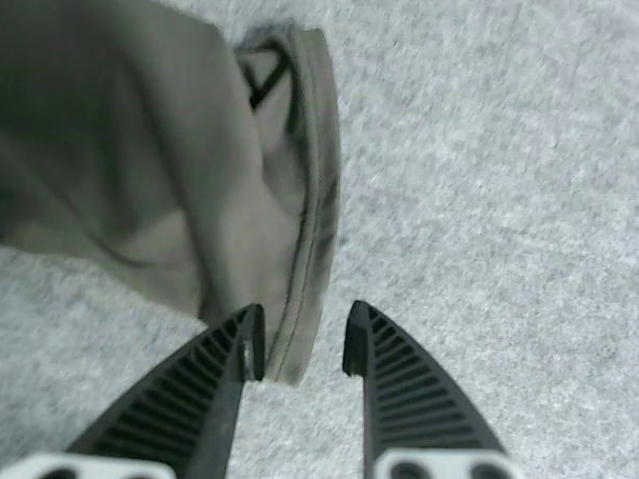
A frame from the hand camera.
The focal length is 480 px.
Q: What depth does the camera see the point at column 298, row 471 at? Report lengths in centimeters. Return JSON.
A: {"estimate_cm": 25.5}
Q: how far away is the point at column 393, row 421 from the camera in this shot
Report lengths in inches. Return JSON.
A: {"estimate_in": 3.5}
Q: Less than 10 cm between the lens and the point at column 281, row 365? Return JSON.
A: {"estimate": false}
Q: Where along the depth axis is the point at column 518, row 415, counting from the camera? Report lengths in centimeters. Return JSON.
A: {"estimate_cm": 27.3}
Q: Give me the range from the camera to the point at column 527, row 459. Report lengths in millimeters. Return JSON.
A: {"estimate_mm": 273}
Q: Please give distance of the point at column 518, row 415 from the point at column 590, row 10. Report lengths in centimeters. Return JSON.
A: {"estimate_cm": 23.9}
